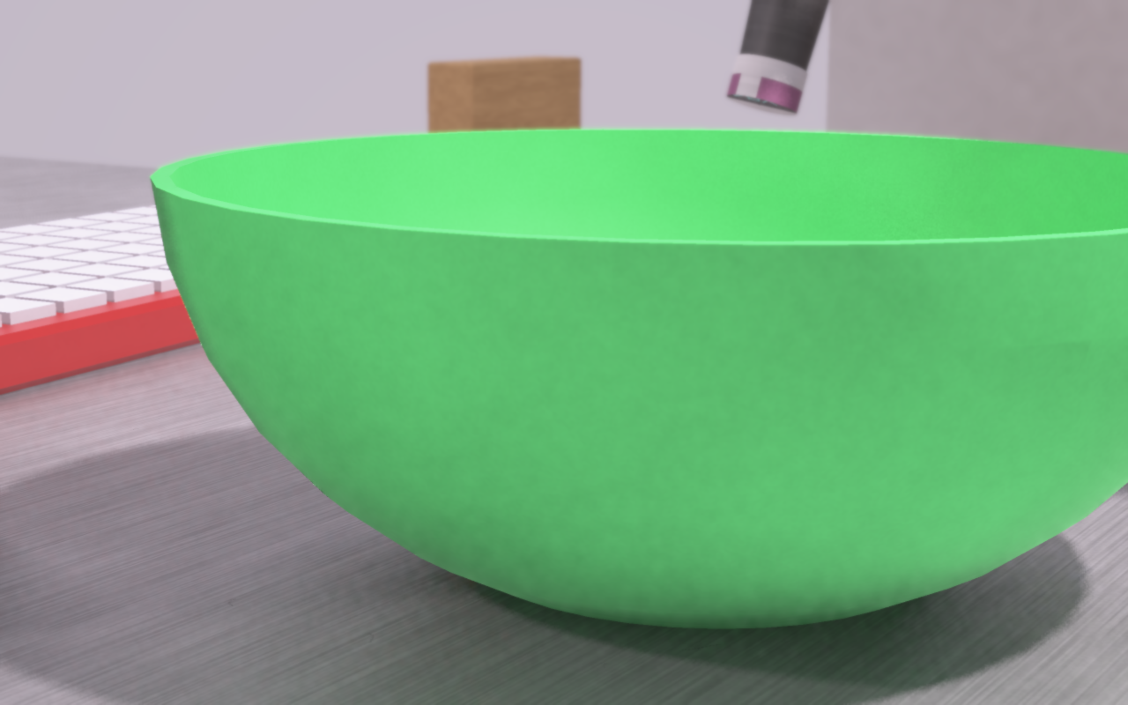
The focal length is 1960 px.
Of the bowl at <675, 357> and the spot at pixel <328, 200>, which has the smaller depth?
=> bowl at <675, 357>
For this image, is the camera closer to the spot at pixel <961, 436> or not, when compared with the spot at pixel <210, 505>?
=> yes
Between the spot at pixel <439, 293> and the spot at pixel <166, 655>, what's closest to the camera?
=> spot at pixel <439, 293>
